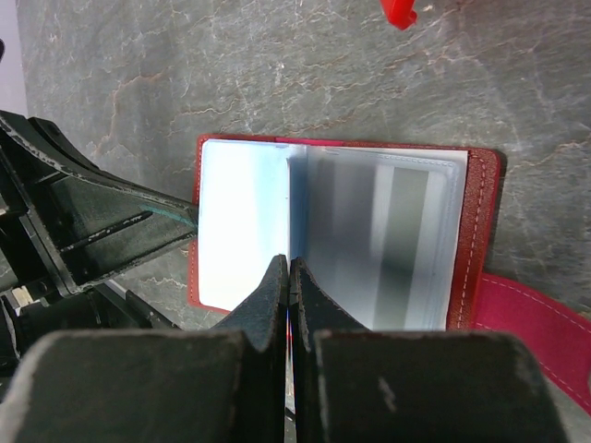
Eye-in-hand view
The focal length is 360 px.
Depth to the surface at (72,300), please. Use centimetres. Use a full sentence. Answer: From where the picture was taken, the surface at (72,300) is about 33.7 centimetres away.
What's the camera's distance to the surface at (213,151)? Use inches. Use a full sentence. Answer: From where the picture was taken, the surface at (213,151) is about 7.7 inches away.
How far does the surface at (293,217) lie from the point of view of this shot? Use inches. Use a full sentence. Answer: The z-distance from the camera to the surface at (293,217) is 6.5 inches.
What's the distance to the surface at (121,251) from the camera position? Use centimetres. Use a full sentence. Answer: Relative to the camera, the surface at (121,251) sits at a depth of 20.4 centimetres.
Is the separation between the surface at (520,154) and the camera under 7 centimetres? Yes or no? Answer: No
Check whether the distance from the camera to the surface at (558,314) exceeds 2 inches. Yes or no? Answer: Yes
